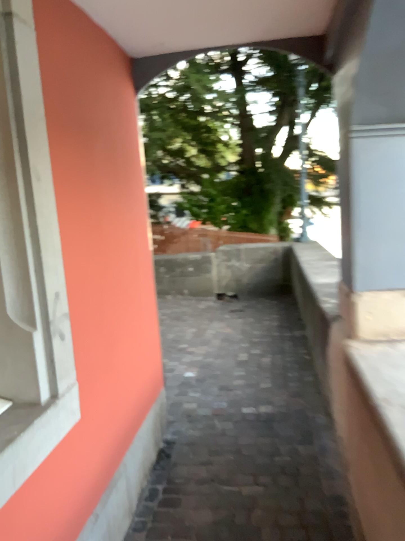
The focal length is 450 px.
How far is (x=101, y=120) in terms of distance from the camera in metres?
2.04

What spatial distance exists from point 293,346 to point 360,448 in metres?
2.40

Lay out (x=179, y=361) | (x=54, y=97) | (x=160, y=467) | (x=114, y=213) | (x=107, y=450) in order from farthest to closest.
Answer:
(x=179, y=361) → (x=160, y=467) → (x=114, y=213) → (x=107, y=450) → (x=54, y=97)

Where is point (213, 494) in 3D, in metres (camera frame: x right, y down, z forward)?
(0.05, 1.10, 2.17)

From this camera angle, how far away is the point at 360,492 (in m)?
1.73

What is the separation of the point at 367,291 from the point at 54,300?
143 centimetres

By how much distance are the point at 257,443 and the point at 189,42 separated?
2192 millimetres

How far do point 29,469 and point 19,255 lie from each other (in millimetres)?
621

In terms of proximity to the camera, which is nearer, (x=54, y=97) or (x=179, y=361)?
(x=54, y=97)

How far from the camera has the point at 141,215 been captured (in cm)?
217

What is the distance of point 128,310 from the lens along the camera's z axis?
2.13 meters

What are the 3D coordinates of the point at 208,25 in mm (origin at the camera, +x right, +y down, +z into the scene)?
(34, -1135, 2160)

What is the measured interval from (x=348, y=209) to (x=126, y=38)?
1.36 m

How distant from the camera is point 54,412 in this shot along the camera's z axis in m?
1.44

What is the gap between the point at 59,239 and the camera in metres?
1.55

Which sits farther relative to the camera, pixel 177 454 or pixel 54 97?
pixel 177 454

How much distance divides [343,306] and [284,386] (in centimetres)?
114

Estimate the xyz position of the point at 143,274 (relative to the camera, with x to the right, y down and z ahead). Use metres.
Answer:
(-0.28, 0.05, 2.23)

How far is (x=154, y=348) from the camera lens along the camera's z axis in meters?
2.68

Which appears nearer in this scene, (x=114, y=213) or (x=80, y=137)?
(x=80, y=137)

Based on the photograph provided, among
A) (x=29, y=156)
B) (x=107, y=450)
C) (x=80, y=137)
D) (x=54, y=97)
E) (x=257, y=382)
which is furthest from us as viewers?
(x=257, y=382)

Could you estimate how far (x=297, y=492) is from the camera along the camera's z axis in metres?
2.13

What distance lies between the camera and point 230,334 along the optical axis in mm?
4918
